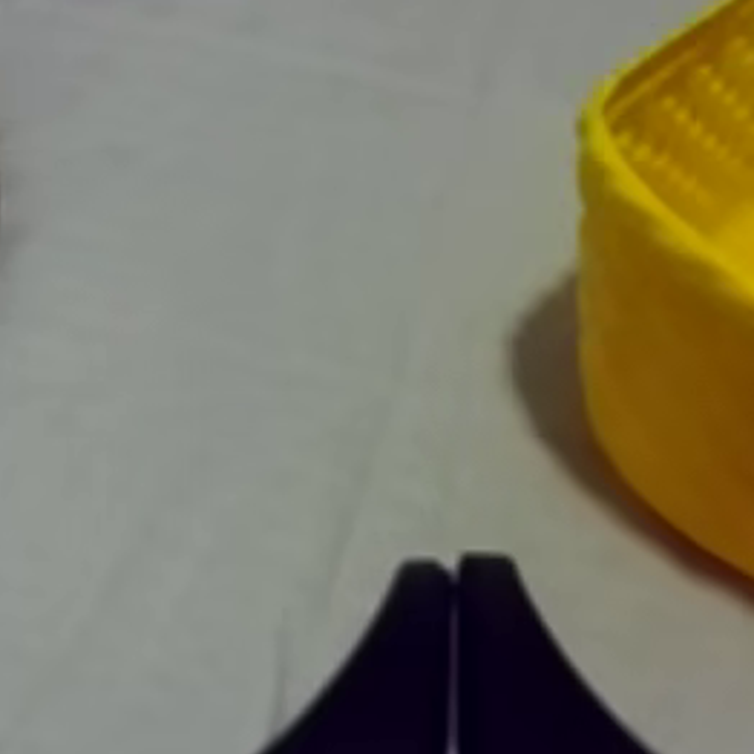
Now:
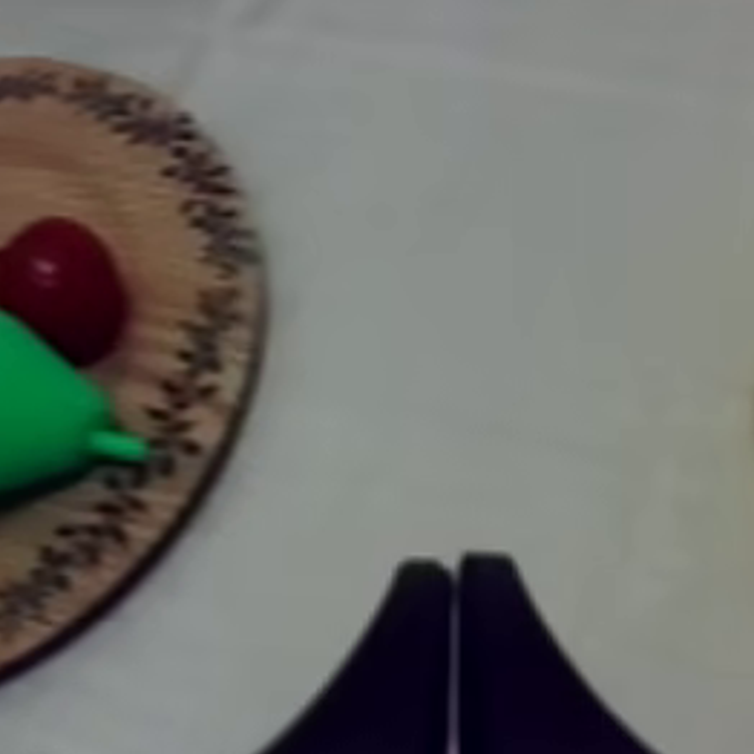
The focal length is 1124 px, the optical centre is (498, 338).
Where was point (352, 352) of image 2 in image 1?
[78, 281]
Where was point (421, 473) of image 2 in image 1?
[141, 397]
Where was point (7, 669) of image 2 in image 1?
out of view
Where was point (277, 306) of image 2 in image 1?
[6, 231]
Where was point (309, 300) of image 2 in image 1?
[39, 232]
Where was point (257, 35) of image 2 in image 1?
[17, 3]
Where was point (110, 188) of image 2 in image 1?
out of view
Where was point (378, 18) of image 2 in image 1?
out of view
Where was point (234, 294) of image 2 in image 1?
out of view
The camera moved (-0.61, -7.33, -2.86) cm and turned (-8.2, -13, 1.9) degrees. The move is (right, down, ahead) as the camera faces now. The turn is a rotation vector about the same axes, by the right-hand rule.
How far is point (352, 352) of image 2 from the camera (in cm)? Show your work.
Match in image 1: (78, 281)
Lens distortion: too large to triangulate
Depth by eye ≈ 39.9 cm
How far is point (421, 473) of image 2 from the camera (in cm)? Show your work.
Match in image 1: (141, 397)
Lens distortion: too large to triangulate
Depth by eye ≈ 37.2 cm
